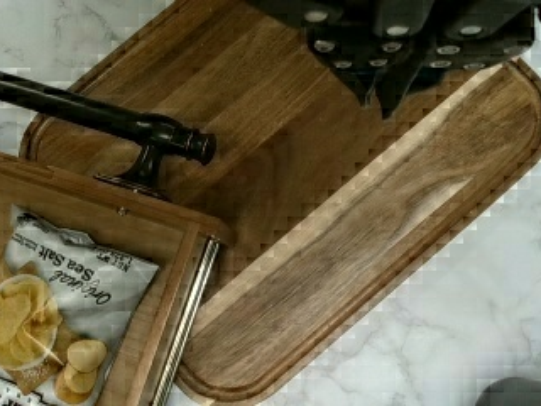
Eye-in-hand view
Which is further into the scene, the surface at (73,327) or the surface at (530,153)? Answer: The surface at (530,153).
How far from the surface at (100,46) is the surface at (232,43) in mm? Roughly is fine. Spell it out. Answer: One hundred twenty-five millimetres.
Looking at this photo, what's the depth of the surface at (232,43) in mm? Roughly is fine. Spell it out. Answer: Four hundred sixty millimetres.
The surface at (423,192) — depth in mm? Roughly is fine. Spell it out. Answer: Four hundred thirty millimetres.
